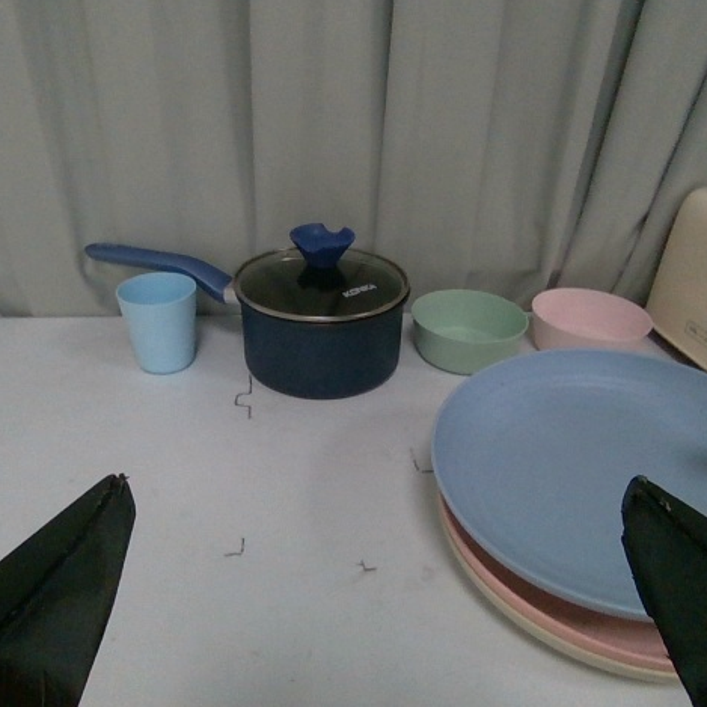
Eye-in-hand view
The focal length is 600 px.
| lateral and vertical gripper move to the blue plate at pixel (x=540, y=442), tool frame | 16.6 centimetres to the right, 21.7 centimetres down. |
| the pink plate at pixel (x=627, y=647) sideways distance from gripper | 16.4 centimetres to the right. |
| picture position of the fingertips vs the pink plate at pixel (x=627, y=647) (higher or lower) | Higher. |
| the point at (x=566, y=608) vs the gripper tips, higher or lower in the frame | Lower. |
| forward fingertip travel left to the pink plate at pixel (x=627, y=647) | 12.3 centimetres. |
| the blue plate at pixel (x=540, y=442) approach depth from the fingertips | 28.4 centimetres. |
